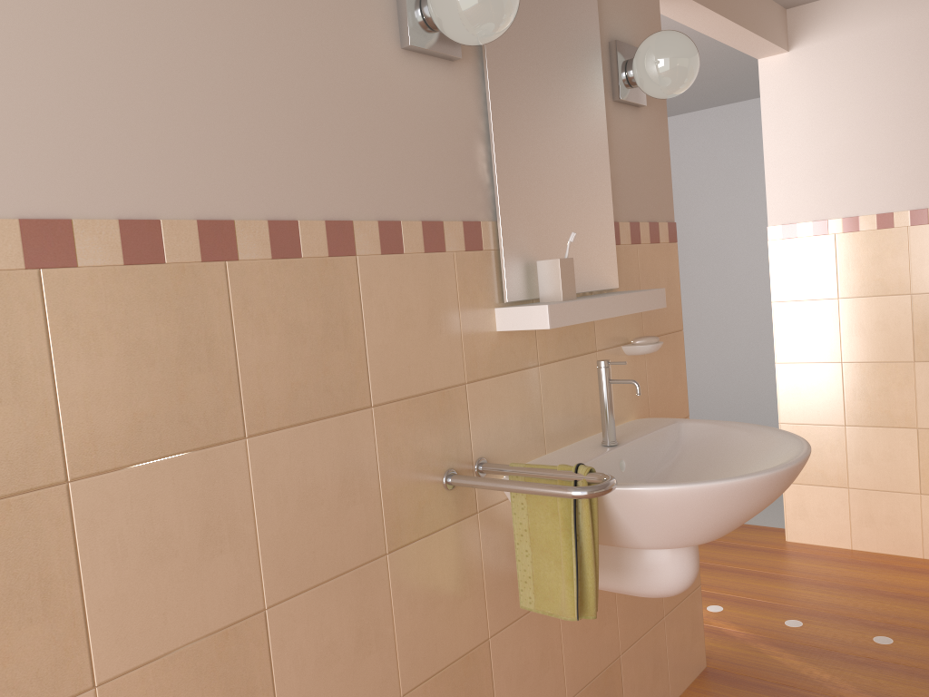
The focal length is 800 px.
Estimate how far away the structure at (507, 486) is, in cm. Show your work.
Edge pixels: (446, 471), (615, 486)
Real size ~ 31.9 cm
Size in pixels = sqrt((615 - 446)**2 + (486 - 471)**2) = 170 px
Distance from the camera = focal length * real size / size in pixels = 800 * 31.9 / 170 = 150.1 cm
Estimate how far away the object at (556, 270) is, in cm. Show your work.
Edge pixels: (571, 232), (572, 299)
Real size ~ 14.8 cm
Size in pixels = sqrt((572 - 571)**2 + (299 - 232)**2) = 67 px
Distance from the camera = focal length * real size / size in pixels = 800 * 14.8 / 67 = 176.7 cm
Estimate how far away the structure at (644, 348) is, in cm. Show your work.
Edge pixels: (621, 347), (662, 345)
Real size ~ 11.0 cm
Size in pixels = sqrt((662 - 621)**2 + (347 - 345)**2) = 41 px
Distance from the camera = focal length * real size / size in pixels = 800 * 11.0 / 41 = 214.6 cm
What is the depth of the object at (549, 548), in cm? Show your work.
Edge pixels: (554, 497), (554, 617)
Real size ~ 23.4 cm
Size in pixels = 617 - 497 = 120 px
Distance from the camera = focal length * real size / size in pixels = 800 * 23.4 / 120 = 156.0 cm
